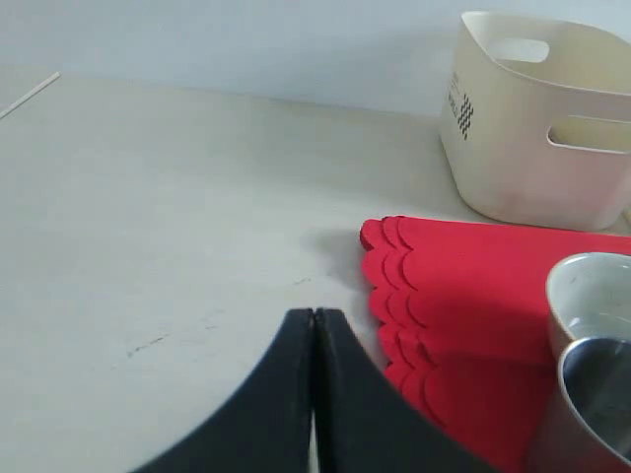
[request] Point (236,170) — depth? Report lengths in centimetres.
[reply] 50.8
[request] Point (588,156) — depth? Report lengths in centimetres.
[reply] 41.4
[request] The cup at pixel (592,403) — depth? Report lengths in centimetres.
[reply] 27.1
[request] Point (116,443) — depth? Report lengths in centimetres.
[reply] 26.8
[request] Point (612,168) — depth? Report lengths in centimetres.
[reply] 42.0
[request] Point (511,275) — depth? Report lengths in centimetres.
[reply] 39.4
[request] Please report the distance between the lens and point (220,344). Report lengths in centimetres.
[reply] 32.6
[request] does point (569,38) sit further than 42cm away from the lens
(yes/no)
[reply] Yes
